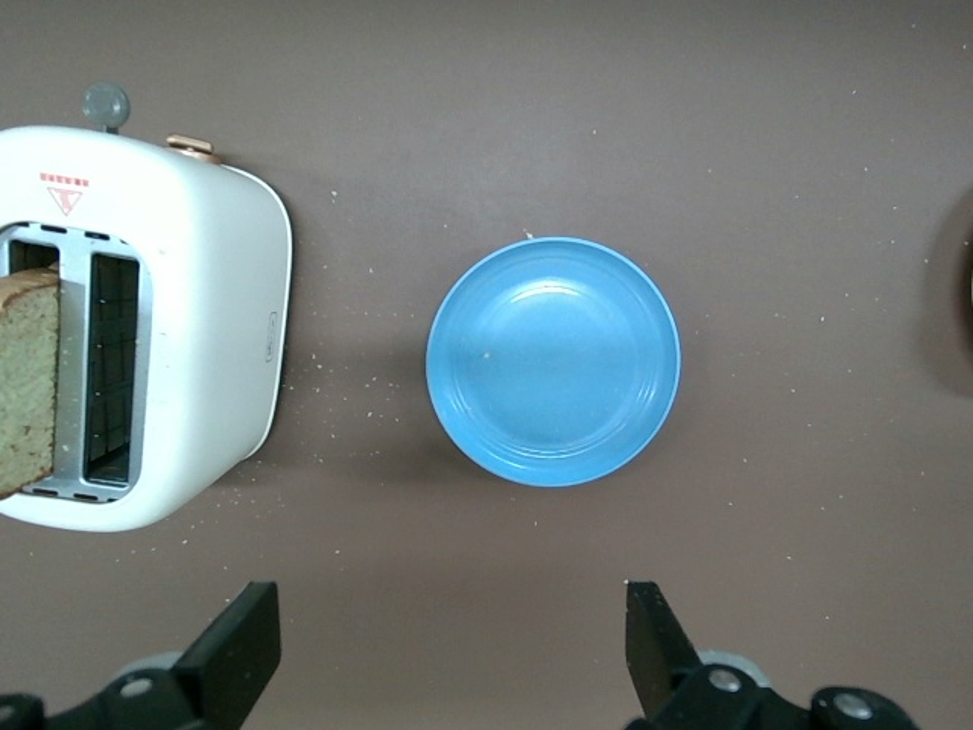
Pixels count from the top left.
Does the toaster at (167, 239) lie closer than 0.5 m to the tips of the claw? yep
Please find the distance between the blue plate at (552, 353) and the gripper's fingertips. That's about 32.9 cm.
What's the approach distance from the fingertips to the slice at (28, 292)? 13.2 cm more.
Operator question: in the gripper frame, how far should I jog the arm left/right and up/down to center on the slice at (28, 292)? The sideways and vertical offset from the gripper's axis to the slice at (28, 292) is 21.9 cm to the left and 9.0 cm up.
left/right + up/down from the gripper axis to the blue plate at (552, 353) Shift 5.9 cm to the right and 4.9 cm up.
